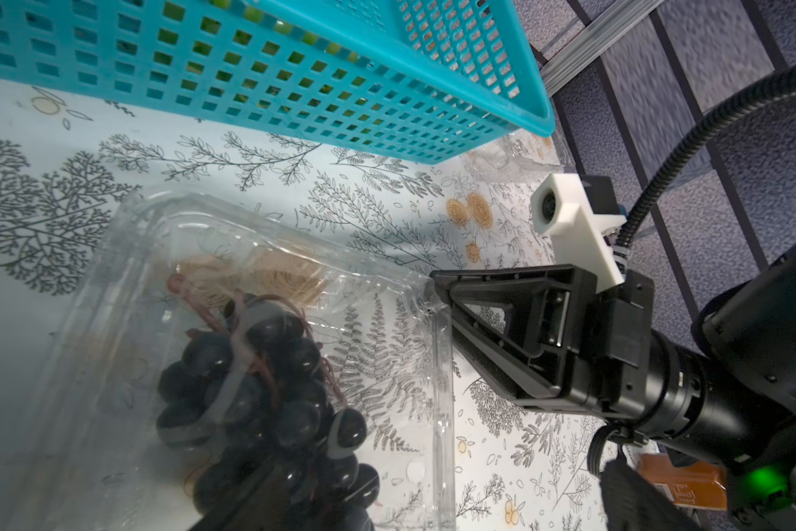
To be in line with the container at (108, 503), the fingertips should slide 4.7 in left.
Aligning the claw with the teal basket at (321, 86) in the end effector's frame takes 2.3 in left and 3.9 in up.
The axial distance from the jaws to the teal basket is 5.0 in.
